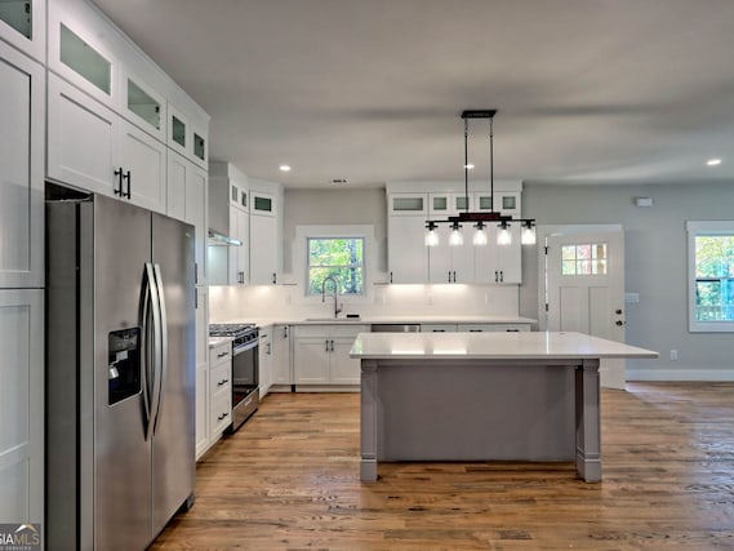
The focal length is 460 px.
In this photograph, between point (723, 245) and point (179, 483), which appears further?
point (723, 245)

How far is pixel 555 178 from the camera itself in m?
5.58

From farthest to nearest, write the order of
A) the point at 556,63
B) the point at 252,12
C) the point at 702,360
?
the point at 702,360 → the point at 556,63 → the point at 252,12

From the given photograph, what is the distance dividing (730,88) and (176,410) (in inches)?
156

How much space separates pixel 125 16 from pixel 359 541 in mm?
2786

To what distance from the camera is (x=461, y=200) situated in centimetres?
574

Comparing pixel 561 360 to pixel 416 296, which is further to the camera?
pixel 416 296

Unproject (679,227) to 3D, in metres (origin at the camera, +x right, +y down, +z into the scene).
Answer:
(4.04, -0.62, 5.95)

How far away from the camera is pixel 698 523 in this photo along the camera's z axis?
247 centimetres

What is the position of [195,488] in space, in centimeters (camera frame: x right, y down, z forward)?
(-107, 133, 291)

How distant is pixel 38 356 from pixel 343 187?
4.59m

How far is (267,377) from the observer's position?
521cm

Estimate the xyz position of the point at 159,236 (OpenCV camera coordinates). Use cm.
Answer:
(-101, -19, 228)

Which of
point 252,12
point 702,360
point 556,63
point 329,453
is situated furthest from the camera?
point 702,360

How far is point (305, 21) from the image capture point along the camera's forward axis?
2.24 metres

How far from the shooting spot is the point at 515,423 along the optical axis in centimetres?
332

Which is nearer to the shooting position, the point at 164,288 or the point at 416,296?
the point at 164,288

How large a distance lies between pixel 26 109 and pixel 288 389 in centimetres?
435

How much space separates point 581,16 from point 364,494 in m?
2.85

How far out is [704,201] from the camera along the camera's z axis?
595 cm

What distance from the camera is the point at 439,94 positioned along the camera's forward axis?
3087 millimetres

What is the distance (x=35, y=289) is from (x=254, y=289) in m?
4.35

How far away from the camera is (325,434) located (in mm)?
3982
